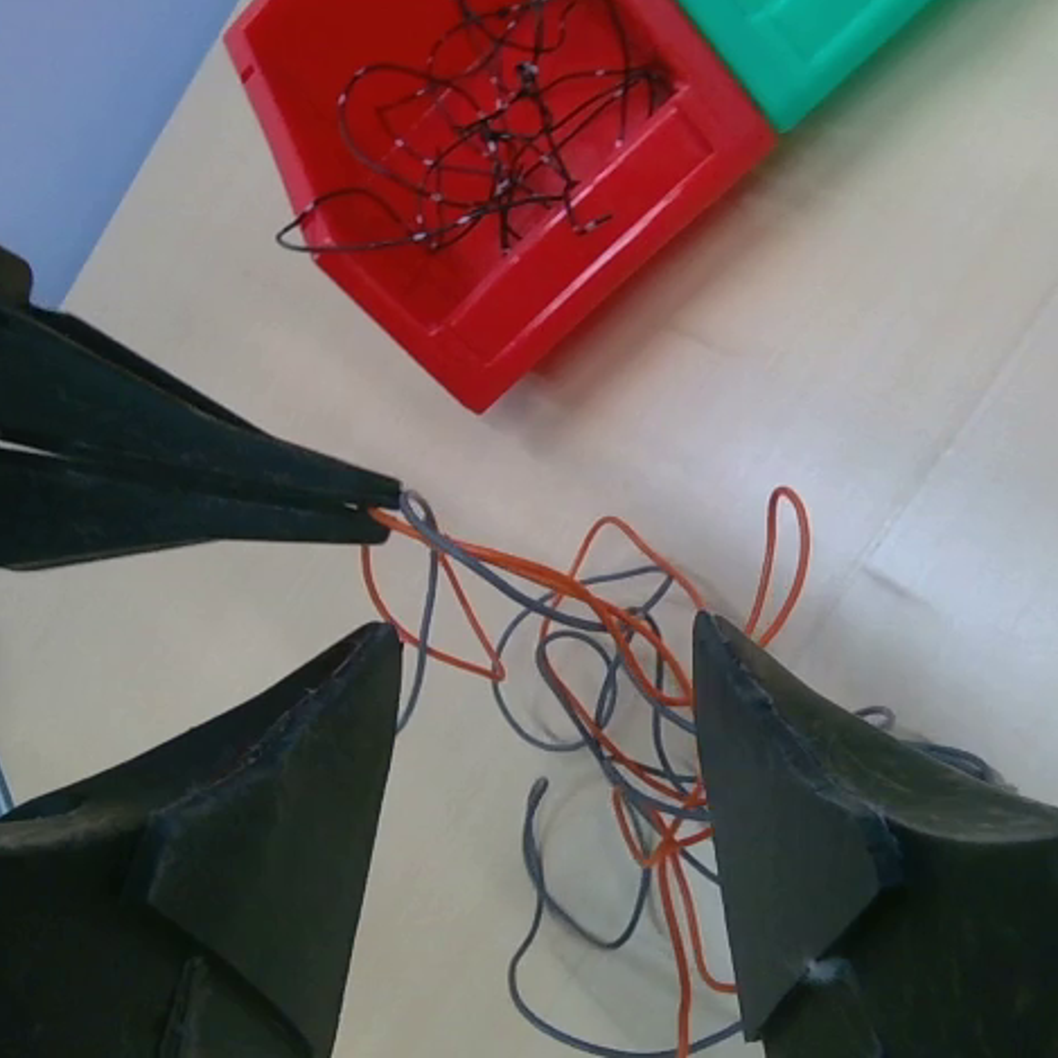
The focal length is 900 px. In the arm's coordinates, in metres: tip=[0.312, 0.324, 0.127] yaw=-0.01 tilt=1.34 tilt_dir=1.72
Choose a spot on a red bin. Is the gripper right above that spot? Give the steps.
Red bin: at (477, 307)
Where the gripper would land: (771, 731)
Error right in the picture: about -0.059 m
Error up in the picture: about 0.123 m
Picture right, in the arm's axes = (cos(yaw), sin(yaw)) = (cos(-0.01), sin(-0.01)) = (1.000, -0.010)
Picture up, in the arm's axes = (-sin(yaw), cos(yaw)) = (0.010, 1.000)
Move = error right * picture right + error up * picture up = -0.059 * (1.000, -0.010) + 0.123 * (0.010, 1.000) = (-0.058, 0.124) m
Target = tip + move = (0.312, 0.324) + (-0.058, 0.124) = (0.254, 0.448) m
Length of the move = sqrt((-0.058)^2 + 0.124^2) = 0.137 m
Lined up (within 0.02 m)? 0.137 >= 0.02, so no
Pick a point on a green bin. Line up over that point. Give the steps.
Green bin: at (792, 32)
Where the gripper would land: (771, 731)
Error right in the picture: about 0.045 m
Error up in the picture: about 0.166 m
Picture right, in the arm's axes = (cos(yaw), sin(yaw)) = (cos(-0.01), sin(-0.01)) = (1.000, -0.010)
Picture up, in the arm's axes = (-sin(yaw), cos(yaw)) = (0.010, 1.000)
Move = error right * picture right + error up * picture up = 0.045 * (1.000, -0.010) + 0.166 * (0.010, 1.000) = (0.047, 0.166) m
Target = tip + move = (0.312, 0.324) + (0.047, 0.166) = (0.359, 0.490) m
Length of the move = sqrt(0.047^2 + 0.166^2) = 0.173 m
Lined up before the move (within 0.02 m)? 0.173 >= 0.02, so no
